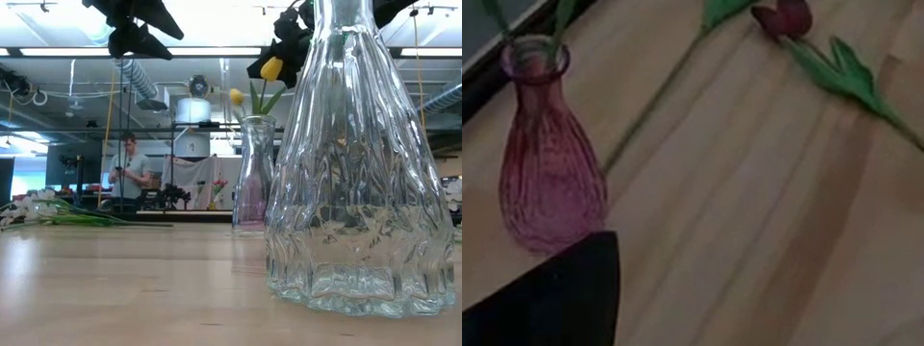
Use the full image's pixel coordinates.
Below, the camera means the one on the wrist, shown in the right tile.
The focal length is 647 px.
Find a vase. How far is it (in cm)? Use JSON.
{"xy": [546, 171], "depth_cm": 37.7}
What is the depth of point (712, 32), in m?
0.572
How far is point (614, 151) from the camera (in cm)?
47.9
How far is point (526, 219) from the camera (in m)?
0.399
